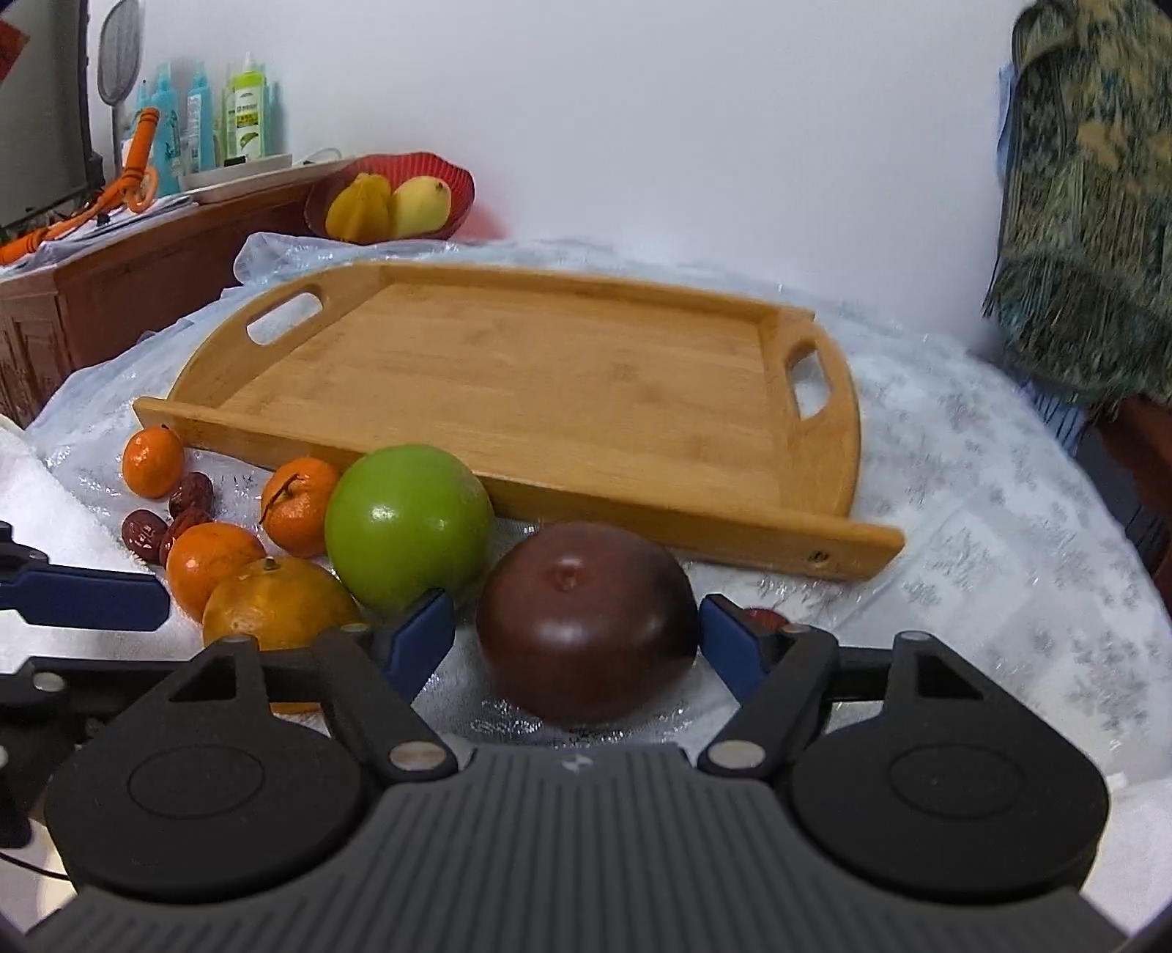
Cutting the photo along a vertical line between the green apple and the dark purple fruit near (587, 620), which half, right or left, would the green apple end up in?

left

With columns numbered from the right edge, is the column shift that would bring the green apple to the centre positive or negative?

negative

